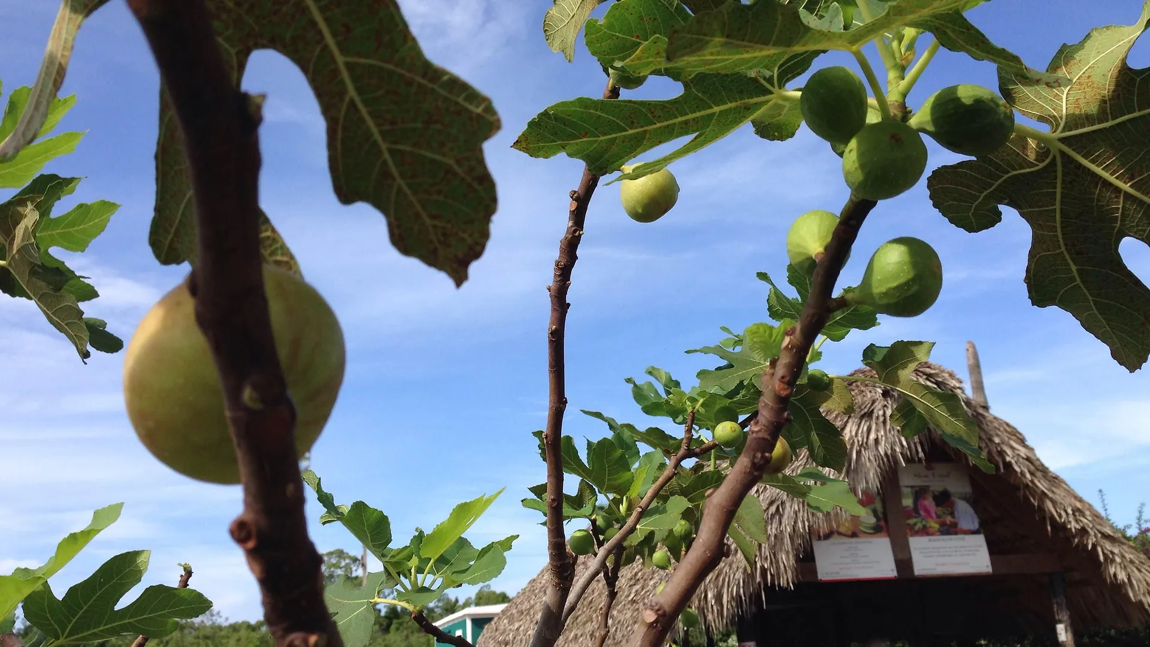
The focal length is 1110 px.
The small green fruit at (966, 120) lies at a distance from the young green leaf at (647, 123) of about 108 mm.
Between the small green fruit at (966, 120) and the large unripe fig at (196, 388), the greater distance from the camera belongs to the small green fruit.
The picture puts the young green leaf at (647, 123) at a depth of 395 mm.
Straight-line distance, the spot at pixel (179, 216) to the large unripe fig at (196, 388): 53 mm.
The picture puts the spot at pixel (239, 211) at a depth of 217 mm.
Between the spot at pixel (865, 154) and the spot at pixel (179, 216), the one closer to the camera is the spot at pixel (179, 216).
The spot at pixel (920, 260) and the spot at pixel (865, 154) sit about 43 mm from each other.
Looking through the camera, the spot at pixel (920, 260) is about 355 mm away.
